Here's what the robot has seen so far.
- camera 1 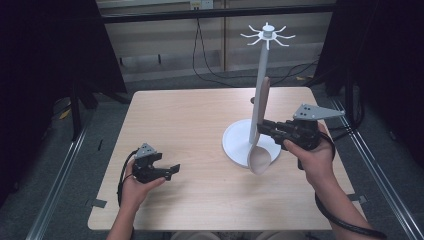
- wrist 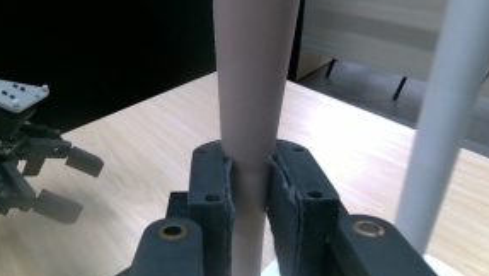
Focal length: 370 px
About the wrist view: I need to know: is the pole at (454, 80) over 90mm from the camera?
Yes.

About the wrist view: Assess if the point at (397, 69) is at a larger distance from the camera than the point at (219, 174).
Yes.

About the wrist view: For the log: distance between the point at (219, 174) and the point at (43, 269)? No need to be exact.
Going straight from the point at (219, 174) to the point at (43, 269) covers 355mm.

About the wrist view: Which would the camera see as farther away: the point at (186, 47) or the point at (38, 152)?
Between the point at (38, 152) and the point at (186, 47), the one that lies farther from the camera is the point at (186, 47).

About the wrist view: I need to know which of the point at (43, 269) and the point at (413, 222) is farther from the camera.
Out of the point at (43, 269) and the point at (413, 222), the one further from the camera is the point at (43, 269).

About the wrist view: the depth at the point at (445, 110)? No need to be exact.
The point at (445, 110) is at a depth of 155mm.

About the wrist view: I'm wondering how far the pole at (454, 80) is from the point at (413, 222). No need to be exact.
The 3D distance between the point at (413, 222) and the pole at (454, 80) comes to 77mm.

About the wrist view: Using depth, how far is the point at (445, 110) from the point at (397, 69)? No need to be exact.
The distance separating the point at (445, 110) and the point at (397, 69) is roughly 1654mm.

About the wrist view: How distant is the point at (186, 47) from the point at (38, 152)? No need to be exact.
In the real scene, the point at (38, 152) and the point at (186, 47) are separated by 1222mm, point to point.

